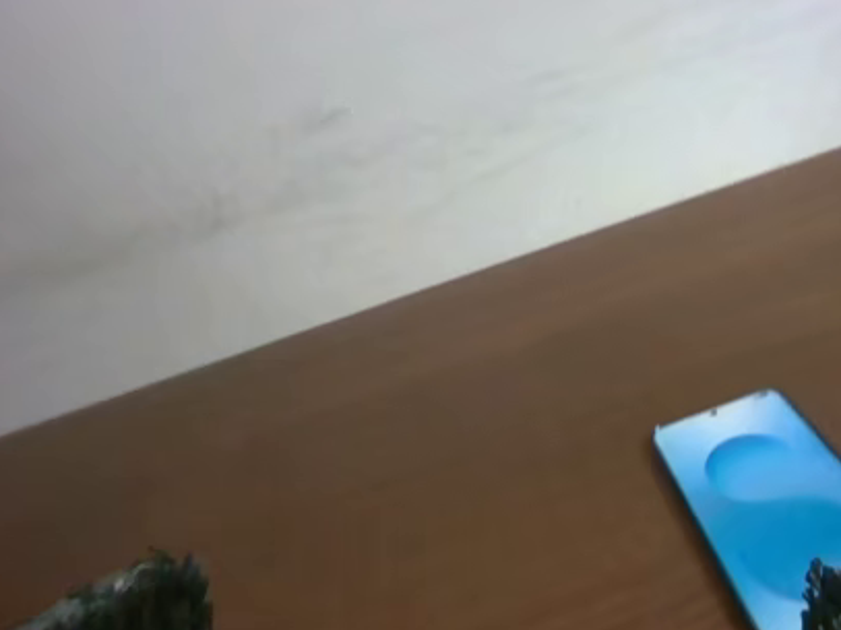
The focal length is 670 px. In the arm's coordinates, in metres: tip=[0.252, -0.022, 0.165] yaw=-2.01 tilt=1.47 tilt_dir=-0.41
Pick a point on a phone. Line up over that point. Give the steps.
Phone: at (788, 511)
Going straight down, the gripper lands: below the image
Error right in the image ≈ 0.076 m
Error up in the image ≈ 0.156 m
Image right, in the arm's axes = (cos(yaw), sin(yaw)) = (cos(-2.01), sin(-2.01)) = (-0.425, -0.905)
Image up, in the arm's axes = (-sin(yaw), cos(yaw)) = (0.905, -0.425)
Move = error right * image right + error up * image up = 0.076 * (-0.425, -0.905) + 0.156 * (0.905, -0.425) = (0.109, -0.135) m
New position = tip + move = (0.252, -0.022) + (0.109, -0.135) = (0.361, -0.157) m
Distance to move = sqrt(0.109^2 + (-0.135)^2) = 0.174 m
Lined up to begin with (within 0.02 m)? 0.174 >= 0.02, so no
